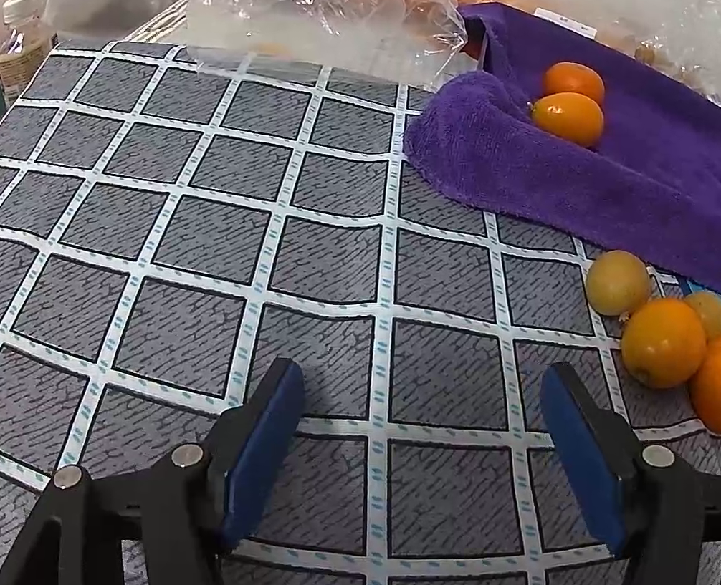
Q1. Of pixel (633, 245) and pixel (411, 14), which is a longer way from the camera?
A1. pixel (411, 14)

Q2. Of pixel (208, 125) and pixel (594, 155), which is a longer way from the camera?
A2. pixel (208, 125)

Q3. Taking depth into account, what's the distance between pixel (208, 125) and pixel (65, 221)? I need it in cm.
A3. approx. 7.7 centimeters

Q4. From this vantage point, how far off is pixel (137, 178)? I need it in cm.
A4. approx. 15.8 centimeters

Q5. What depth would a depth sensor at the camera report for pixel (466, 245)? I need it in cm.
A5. approx. 16.3 centimeters

